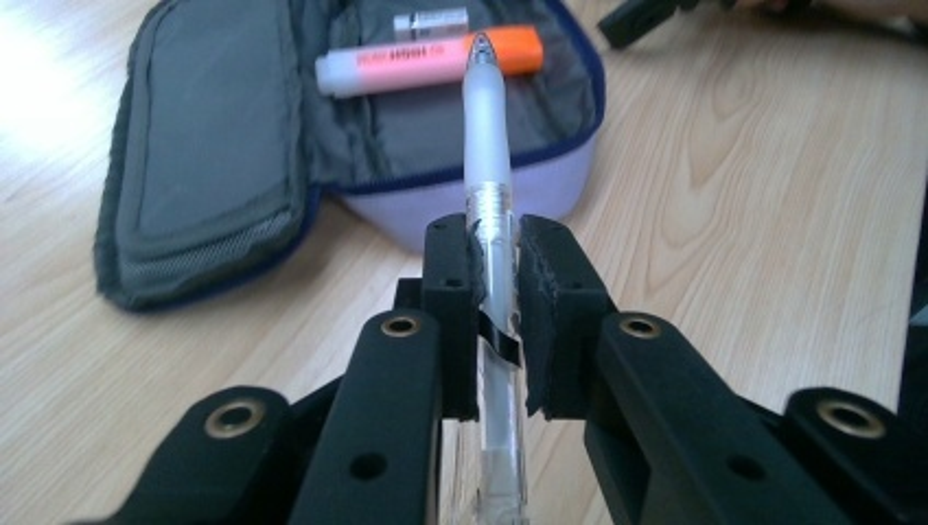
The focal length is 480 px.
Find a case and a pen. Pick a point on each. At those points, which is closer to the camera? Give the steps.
Case: at (237, 145), depth ≈ 21.7 cm
Pen: at (489, 178), depth ≈ 10.5 cm
Comparison: 10.5 < 21.7
Answer: pen
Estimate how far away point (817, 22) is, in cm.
31.3
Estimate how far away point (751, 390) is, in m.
0.188
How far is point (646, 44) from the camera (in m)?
0.300
